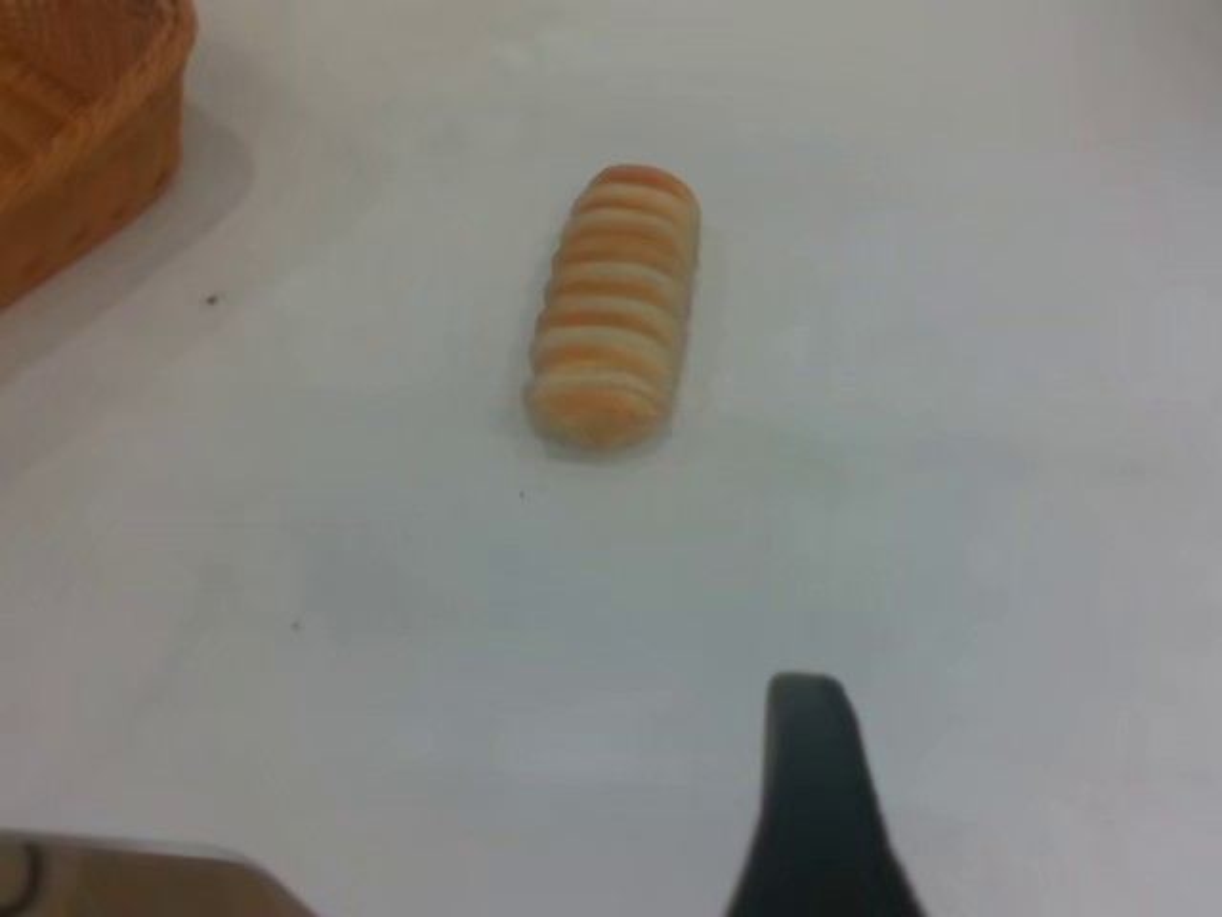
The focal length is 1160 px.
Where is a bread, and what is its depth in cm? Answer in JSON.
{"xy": [615, 306], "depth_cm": 49.2}
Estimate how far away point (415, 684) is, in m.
0.448
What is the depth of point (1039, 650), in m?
0.454
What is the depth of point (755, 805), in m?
0.423
